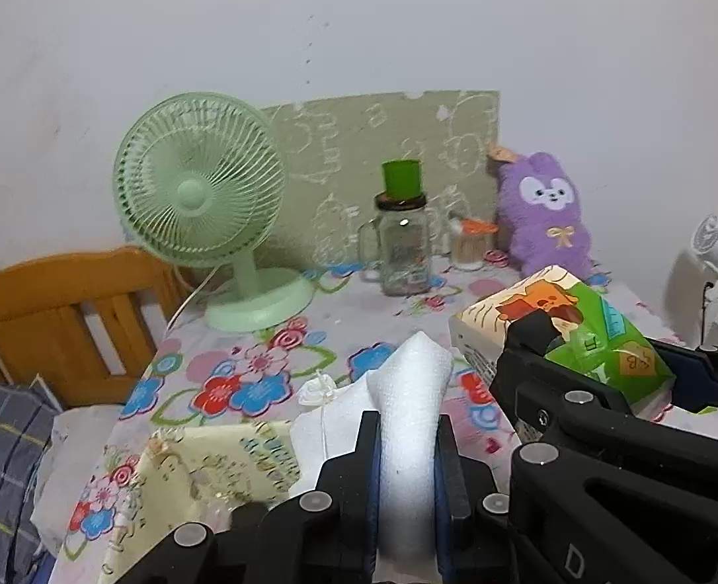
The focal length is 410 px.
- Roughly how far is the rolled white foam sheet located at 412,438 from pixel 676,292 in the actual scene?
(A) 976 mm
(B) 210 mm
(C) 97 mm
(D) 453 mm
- (A) 976 mm
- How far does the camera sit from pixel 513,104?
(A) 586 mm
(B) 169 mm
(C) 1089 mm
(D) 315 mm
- (A) 586 mm
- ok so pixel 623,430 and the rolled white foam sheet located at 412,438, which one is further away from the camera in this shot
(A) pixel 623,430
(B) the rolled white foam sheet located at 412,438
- (B) the rolled white foam sheet located at 412,438
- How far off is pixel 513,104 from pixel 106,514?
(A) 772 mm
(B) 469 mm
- (A) 772 mm
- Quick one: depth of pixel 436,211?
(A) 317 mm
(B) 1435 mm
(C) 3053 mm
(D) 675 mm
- (D) 675 mm
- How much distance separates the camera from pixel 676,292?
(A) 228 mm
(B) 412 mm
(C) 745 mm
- (C) 745 mm
